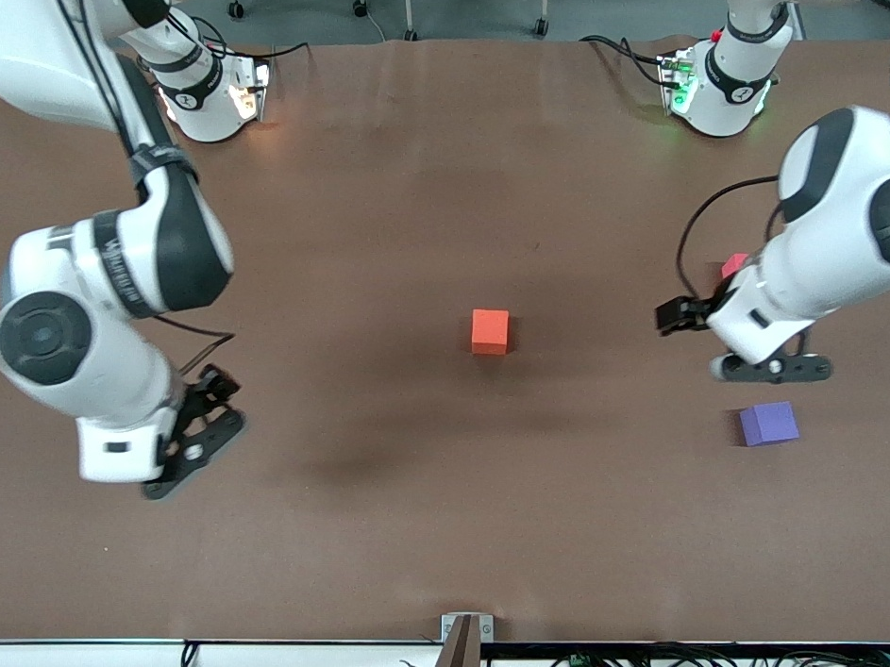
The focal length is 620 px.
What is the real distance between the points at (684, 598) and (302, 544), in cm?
61.3
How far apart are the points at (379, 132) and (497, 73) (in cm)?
28.7
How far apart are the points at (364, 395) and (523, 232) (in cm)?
43.6
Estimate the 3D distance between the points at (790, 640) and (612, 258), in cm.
68.8
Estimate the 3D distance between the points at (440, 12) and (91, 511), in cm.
219.1
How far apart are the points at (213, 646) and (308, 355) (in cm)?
48.8
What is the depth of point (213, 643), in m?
0.967
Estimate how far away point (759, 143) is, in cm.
126.3
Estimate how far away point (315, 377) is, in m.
1.114
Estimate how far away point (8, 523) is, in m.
1.030
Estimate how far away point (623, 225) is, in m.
1.224
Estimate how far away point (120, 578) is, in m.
0.995
